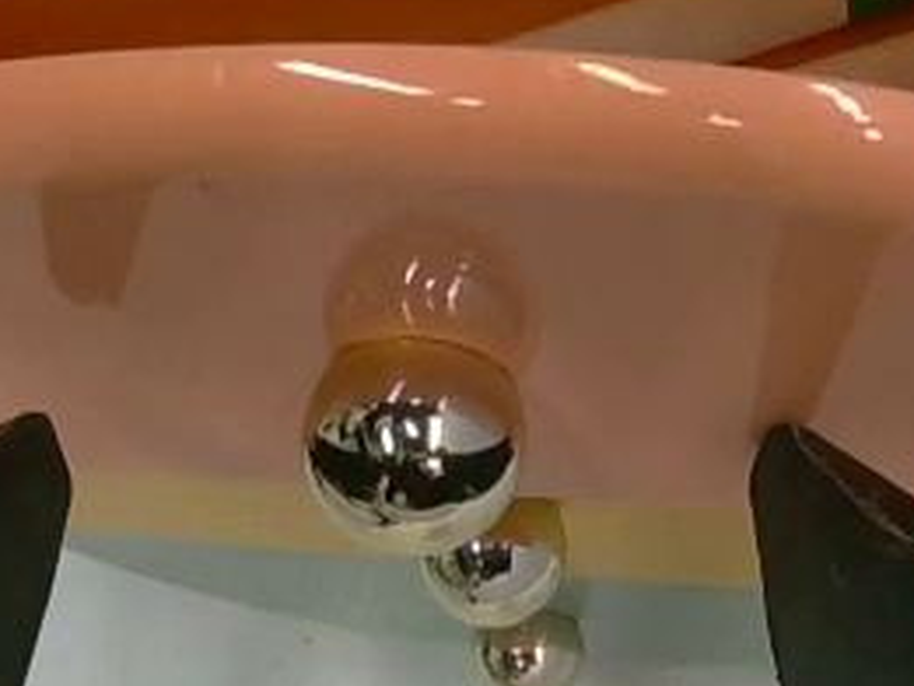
(1) How much distance separates the camera from the shiny round knob @ (411, 421) in cm? Roughly is fine. Leave out the unit.
Solution: 14
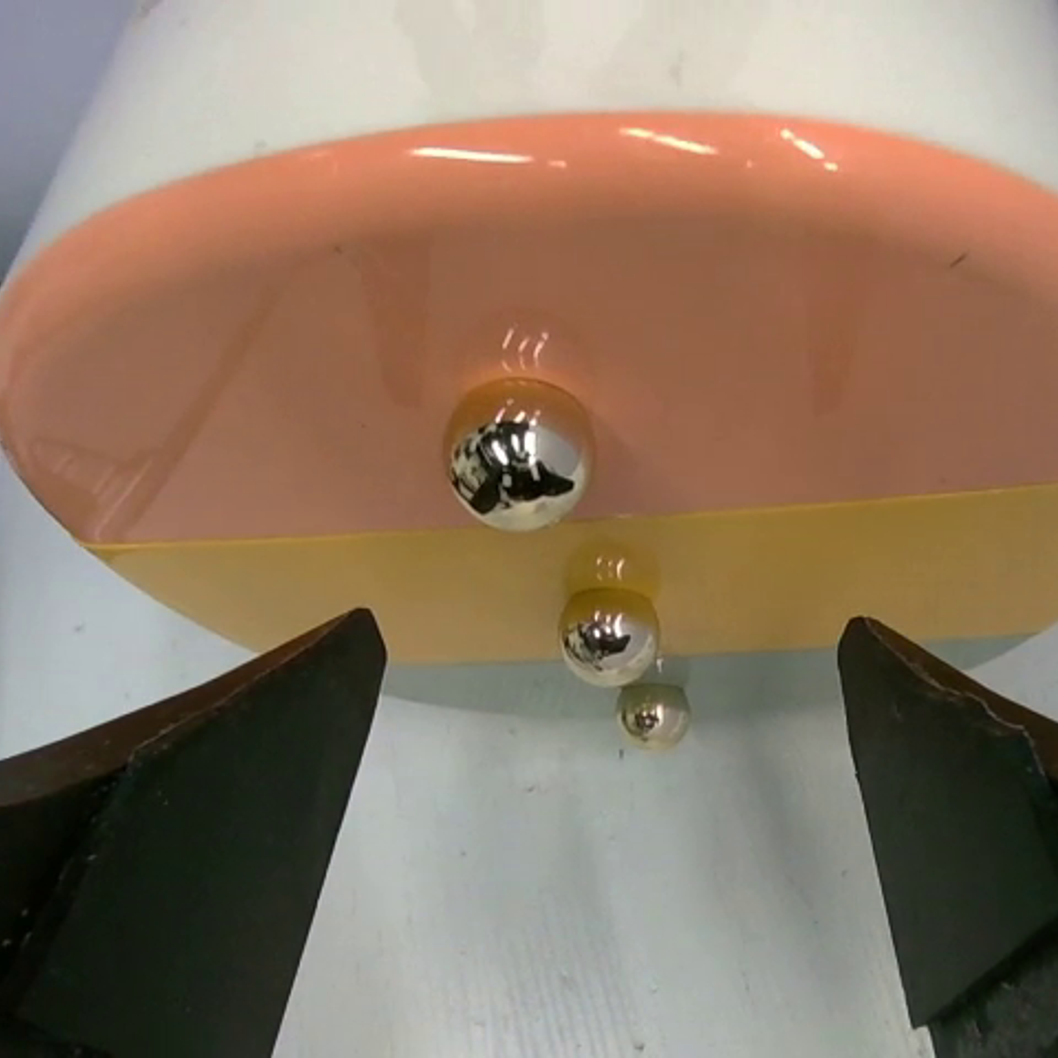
(2) How much distance separates the camera from the shiny round knob @ (519, 430) in cm? Roughly is fine. Leave out the unit.
Solution: 12
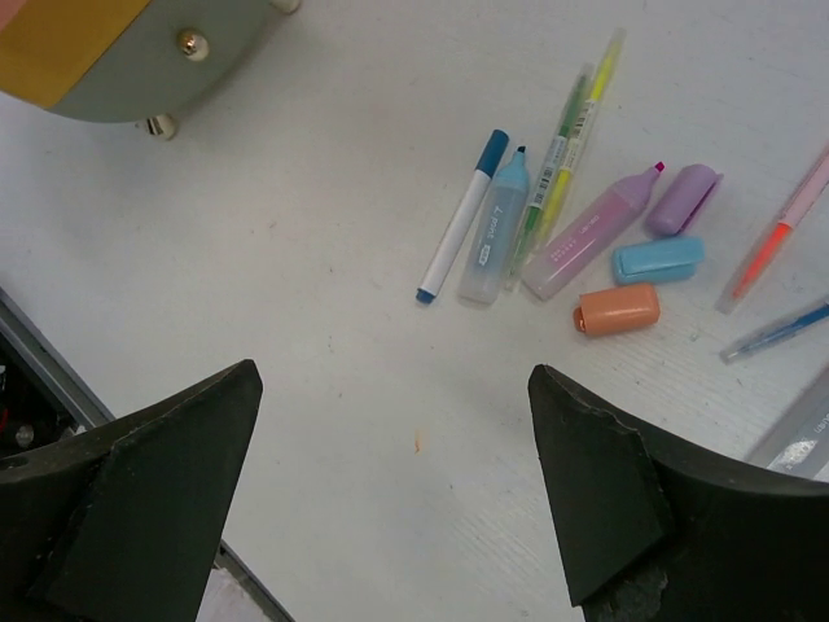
(3) How much distance separates the camera from the yellow highlighter in cm? Roughly is fine. Leave out the unit.
Solution: 32
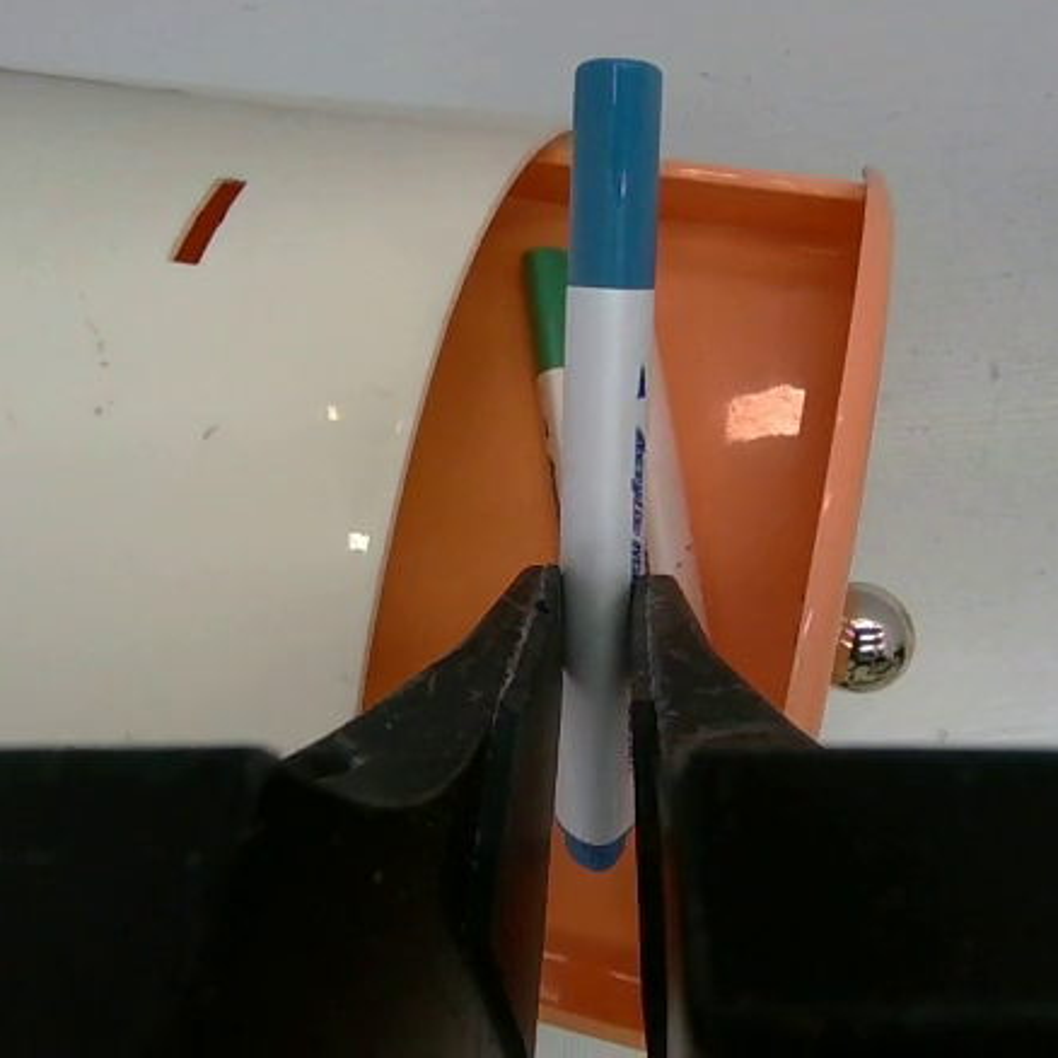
(4) How much distance separates the camera from the blue cap @ (614, 182) in cm? Roughly is fine. Leave out the unit.
Solution: 13
